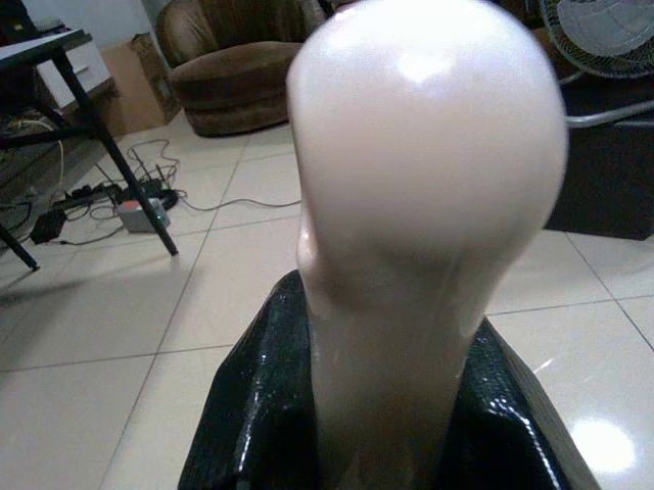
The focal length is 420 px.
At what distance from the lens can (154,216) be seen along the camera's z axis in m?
1.21

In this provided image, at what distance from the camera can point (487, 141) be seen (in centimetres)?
5.5

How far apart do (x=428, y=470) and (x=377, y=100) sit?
54 millimetres

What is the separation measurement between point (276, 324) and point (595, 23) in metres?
0.94

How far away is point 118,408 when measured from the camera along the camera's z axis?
2.866 feet

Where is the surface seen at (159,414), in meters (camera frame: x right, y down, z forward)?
(-0.340, 0.340, 0.843)

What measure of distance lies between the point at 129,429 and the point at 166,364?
14.8 centimetres

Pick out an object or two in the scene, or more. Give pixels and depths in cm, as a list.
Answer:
- broom handle [425, 203]: 5.9 cm

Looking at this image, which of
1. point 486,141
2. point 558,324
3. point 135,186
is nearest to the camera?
point 486,141

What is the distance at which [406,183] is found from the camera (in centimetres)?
5.8

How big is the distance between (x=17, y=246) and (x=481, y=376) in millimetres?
1669

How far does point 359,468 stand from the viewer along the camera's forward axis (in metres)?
0.06

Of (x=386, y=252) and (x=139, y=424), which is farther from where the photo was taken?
(x=139, y=424)

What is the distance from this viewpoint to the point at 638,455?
0.62m

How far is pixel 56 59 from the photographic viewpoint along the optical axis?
916mm

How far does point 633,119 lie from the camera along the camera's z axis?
80.1 cm

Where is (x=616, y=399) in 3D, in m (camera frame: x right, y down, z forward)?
(0.476, 0.253, 0.690)

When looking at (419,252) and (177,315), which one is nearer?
(419,252)
